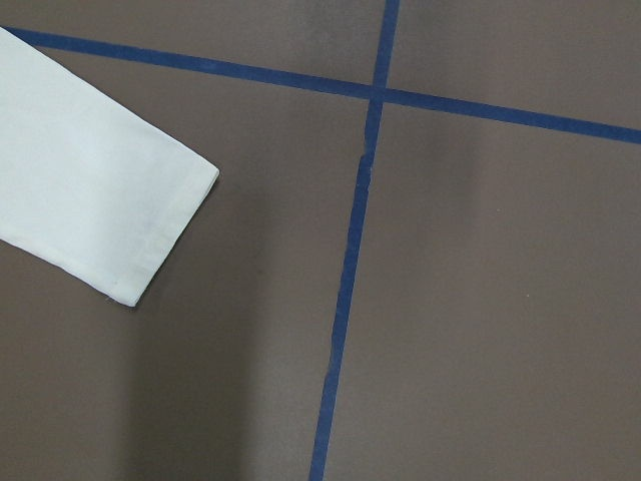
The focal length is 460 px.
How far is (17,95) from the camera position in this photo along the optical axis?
32.3 centimetres

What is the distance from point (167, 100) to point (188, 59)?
33 millimetres

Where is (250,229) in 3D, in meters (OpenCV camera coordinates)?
(-0.051, -0.006, 0.331)

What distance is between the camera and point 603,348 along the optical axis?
338 millimetres

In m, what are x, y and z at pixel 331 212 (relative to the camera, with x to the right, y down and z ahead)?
(0.007, -0.019, 0.332)

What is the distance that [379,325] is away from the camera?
1.096ft

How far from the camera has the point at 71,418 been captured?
329 millimetres

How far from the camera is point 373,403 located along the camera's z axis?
0.335 m

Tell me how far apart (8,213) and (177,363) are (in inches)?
6.23

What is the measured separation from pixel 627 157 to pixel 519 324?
0.474 ft

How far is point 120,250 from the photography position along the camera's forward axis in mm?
325

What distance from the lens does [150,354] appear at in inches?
13.02

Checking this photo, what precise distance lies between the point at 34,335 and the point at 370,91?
0.968 ft

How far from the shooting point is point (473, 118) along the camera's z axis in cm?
33.3

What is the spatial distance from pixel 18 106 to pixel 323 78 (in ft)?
0.704

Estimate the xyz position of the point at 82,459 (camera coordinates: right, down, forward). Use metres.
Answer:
(-0.171, 0.158, 0.330)

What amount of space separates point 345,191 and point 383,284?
7.2 centimetres

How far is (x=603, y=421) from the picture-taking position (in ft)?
1.113
